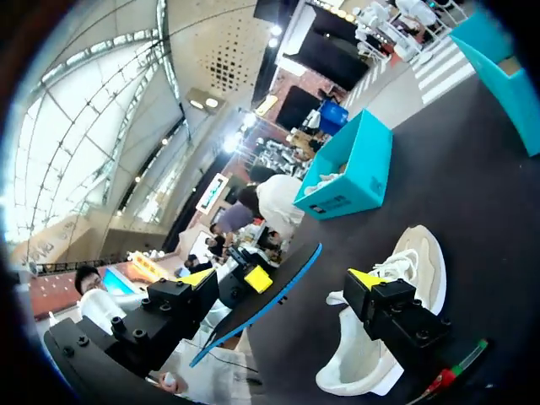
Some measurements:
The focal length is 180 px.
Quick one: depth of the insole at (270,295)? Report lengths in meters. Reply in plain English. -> Estimated at 0.16 m.
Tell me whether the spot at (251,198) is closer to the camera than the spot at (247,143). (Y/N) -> Y
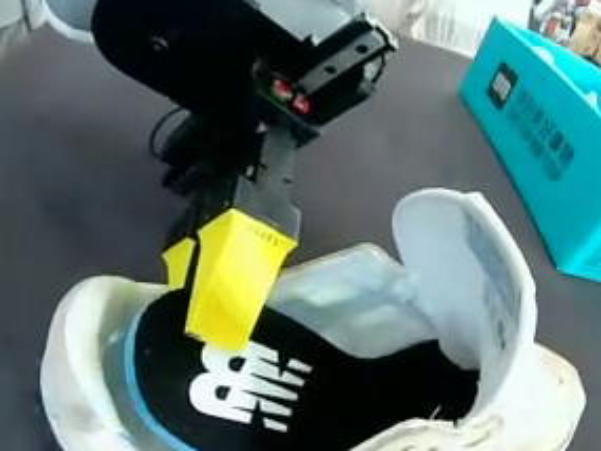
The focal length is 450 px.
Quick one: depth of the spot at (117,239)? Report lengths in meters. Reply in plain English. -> Estimated at 0.29 m.
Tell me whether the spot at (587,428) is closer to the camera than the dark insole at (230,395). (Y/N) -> N
